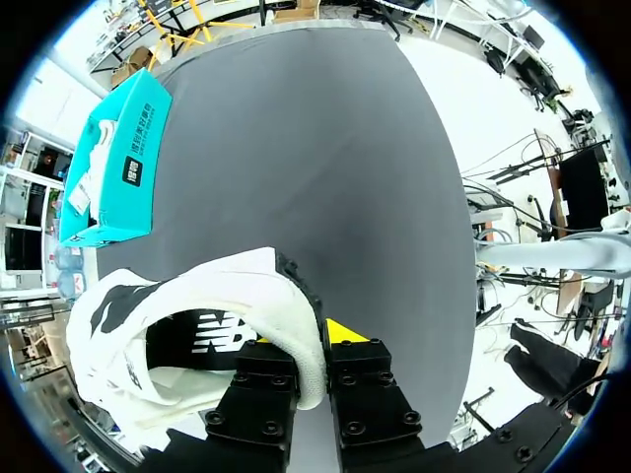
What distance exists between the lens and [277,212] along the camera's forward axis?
0.355 metres

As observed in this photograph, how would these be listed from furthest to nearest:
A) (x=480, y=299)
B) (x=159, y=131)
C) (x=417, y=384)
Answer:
(x=480, y=299) → (x=159, y=131) → (x=417, y=384)

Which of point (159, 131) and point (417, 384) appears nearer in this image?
point (417, 384)

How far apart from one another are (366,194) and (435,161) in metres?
0.179

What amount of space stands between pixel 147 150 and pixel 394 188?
0.541 metres

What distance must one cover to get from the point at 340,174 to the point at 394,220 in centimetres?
12.6

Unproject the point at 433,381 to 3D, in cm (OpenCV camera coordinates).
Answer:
(26.5, 31.2, 32.8)

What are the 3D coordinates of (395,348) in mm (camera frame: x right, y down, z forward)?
(155, 203, 336)

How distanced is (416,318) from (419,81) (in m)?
0.571

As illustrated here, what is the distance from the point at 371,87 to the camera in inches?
14.58

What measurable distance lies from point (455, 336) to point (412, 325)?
124 millimetres

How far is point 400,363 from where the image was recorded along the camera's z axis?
1.095ft

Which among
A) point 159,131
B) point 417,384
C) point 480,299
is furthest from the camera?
point 480,299

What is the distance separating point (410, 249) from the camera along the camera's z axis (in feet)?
1.137

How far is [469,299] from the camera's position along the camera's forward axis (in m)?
0.337

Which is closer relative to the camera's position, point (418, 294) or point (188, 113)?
point (418, 294)

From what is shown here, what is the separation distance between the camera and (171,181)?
1.198ft

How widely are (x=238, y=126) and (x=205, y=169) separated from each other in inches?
4.48

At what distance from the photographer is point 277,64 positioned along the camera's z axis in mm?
381

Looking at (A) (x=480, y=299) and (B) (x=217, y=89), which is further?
(A) (x=480, y=299)

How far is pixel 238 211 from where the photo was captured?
0.357 metres

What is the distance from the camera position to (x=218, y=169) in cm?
36.3

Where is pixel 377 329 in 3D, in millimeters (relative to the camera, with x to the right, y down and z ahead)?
(113, 158, 339)
